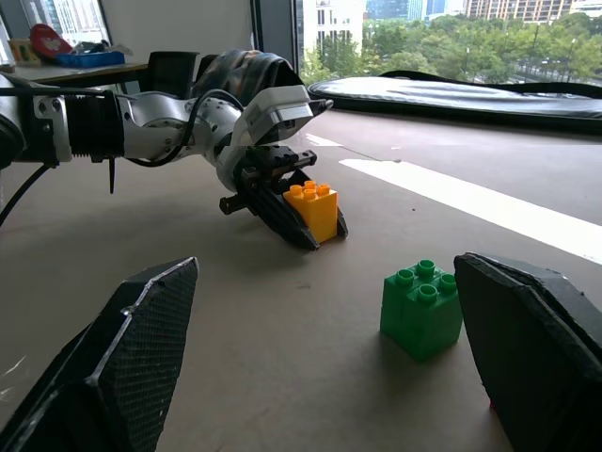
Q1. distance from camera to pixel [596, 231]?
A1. Somewhere near 12.1 inches.

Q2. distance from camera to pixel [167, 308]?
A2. Somewhere near 3.2 inches.

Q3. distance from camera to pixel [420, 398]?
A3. Somewhere near 7.2 inches.

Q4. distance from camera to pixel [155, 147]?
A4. Somewhere near 14.0 inches.

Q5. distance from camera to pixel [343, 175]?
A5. Somewhere near 17.5 inches.

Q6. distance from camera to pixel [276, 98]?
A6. Somewhere near 11.7 inches.

